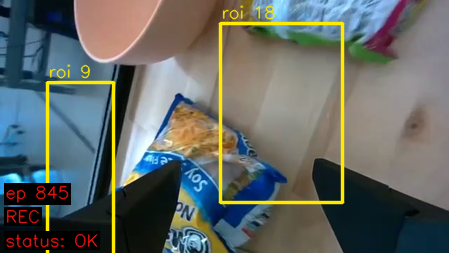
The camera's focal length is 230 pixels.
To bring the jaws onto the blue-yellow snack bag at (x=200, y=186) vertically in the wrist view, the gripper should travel 31 mm down.
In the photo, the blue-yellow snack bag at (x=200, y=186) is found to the left of the gripper.
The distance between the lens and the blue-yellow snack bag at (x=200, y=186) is 148 mm.
